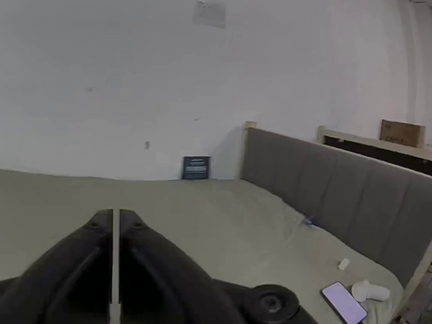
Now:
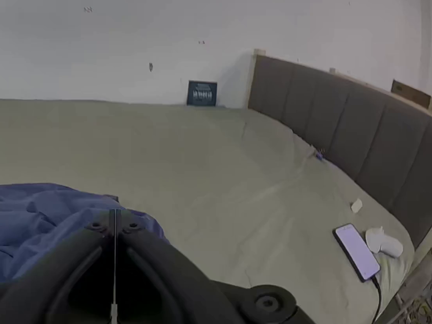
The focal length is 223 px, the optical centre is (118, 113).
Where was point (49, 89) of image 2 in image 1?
[48, 163]
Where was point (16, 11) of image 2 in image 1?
[19, 85]
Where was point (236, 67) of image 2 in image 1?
[228, 141]
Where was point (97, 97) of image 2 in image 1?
[95, 172]
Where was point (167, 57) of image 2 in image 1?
[163, 134]
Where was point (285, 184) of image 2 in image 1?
[275, 256]
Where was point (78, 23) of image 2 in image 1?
[78, 101]
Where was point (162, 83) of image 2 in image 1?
[157, 160]
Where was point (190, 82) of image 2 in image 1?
[185, 158]
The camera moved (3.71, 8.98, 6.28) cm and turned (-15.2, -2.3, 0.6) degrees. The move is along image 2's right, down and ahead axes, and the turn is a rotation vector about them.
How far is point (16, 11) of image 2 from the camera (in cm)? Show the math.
In image 1: (19, 85)
Lens distortion: too large to triangulate
Depth ≈ 103.3 cm
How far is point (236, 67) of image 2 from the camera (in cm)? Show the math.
In image 1: (228, 141)
Lens distortion: too large to triangulate
Depth ≈ 116.5 cm
